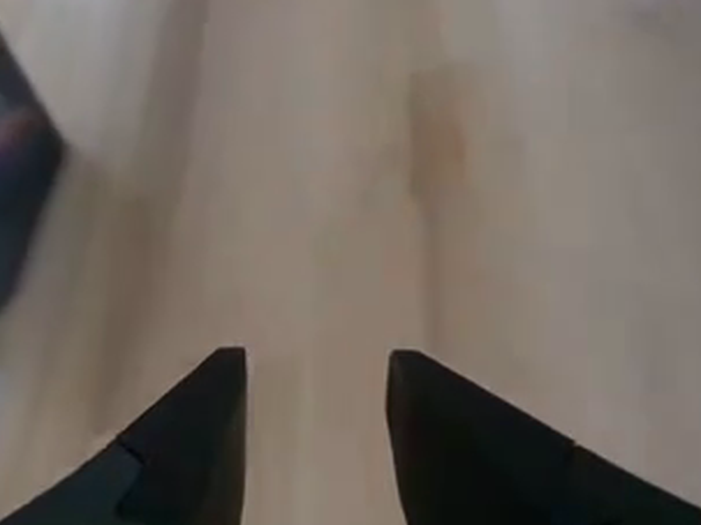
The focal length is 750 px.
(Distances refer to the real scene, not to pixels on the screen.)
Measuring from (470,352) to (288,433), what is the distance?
7.1cm

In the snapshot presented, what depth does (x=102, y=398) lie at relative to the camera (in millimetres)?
296

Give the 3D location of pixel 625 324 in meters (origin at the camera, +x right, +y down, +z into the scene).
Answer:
(0.090, 0.021, 0.262)

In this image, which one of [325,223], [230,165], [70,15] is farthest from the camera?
[70,15]

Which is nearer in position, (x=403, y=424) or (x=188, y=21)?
(x=403, y=424)

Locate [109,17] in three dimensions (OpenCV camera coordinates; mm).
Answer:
(-148, -151, 446)

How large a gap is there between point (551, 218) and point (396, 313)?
6.8 cm

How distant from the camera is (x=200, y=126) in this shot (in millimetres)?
370

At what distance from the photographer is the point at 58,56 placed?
0.44 metres

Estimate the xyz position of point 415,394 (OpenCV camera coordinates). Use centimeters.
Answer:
(0.8, 1.6, 9.2)

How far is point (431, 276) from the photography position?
0.951 ft

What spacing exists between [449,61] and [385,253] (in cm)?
10.5

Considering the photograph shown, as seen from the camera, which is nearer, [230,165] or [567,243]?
[567,243]

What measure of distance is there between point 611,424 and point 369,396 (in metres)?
0.08

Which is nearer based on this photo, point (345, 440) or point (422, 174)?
point (345, 440)

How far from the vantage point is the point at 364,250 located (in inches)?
11.95

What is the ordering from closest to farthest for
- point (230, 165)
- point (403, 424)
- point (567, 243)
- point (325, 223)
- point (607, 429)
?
point (403, 424), point (607, 429), point (567, 243), point (325, 223), point (230, 165)

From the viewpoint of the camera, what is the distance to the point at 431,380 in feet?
0.31

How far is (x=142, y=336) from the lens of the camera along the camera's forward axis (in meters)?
0.31

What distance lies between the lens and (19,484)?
0.28 meters

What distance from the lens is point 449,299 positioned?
283 millimetres
